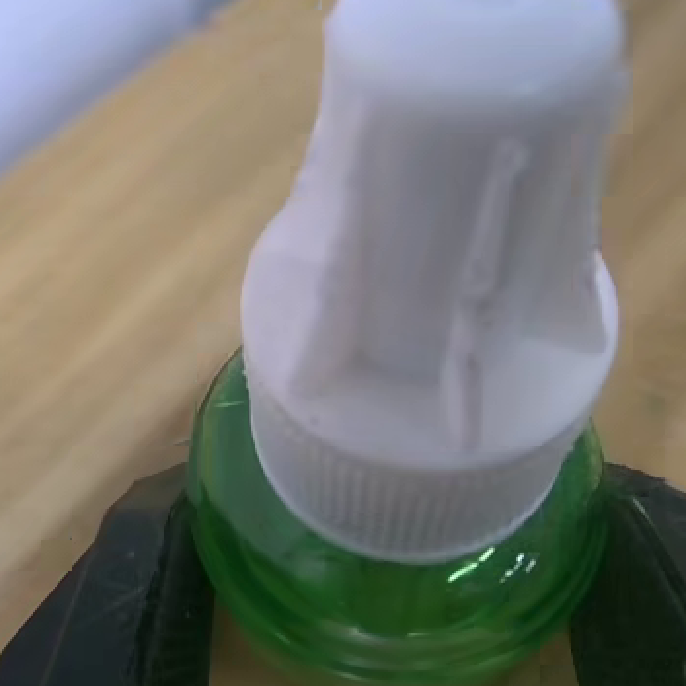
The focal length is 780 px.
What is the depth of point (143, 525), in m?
0.073
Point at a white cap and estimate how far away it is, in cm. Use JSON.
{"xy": [427, 312], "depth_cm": 5.4}
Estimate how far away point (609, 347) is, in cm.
6.1
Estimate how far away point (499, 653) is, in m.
0.074
